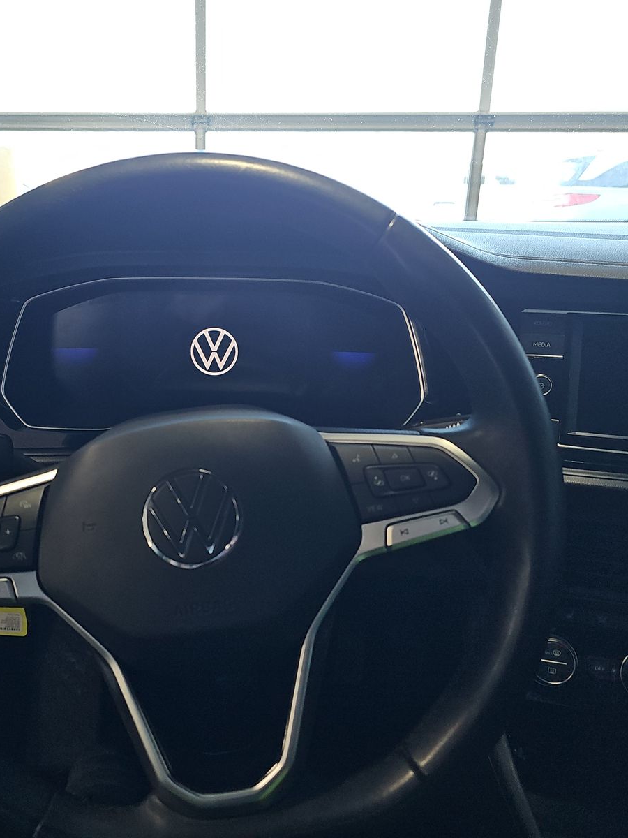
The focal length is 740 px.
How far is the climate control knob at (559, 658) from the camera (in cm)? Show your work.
Edge pixels: (563, 639), (548, 686)
True size ~ 4.2 cm
Size in the image = sqrt((563 - 548)**2 + (686 - 639)**2) = 49 px
Depth = focal length * true size / size in the image = 740 * 4.2 / 49 = 63.4 cm
